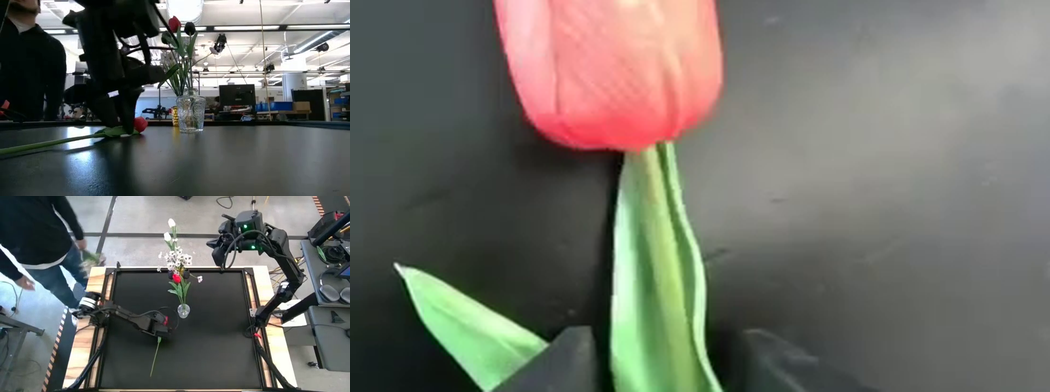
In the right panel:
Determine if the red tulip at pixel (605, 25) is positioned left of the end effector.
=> Yep.
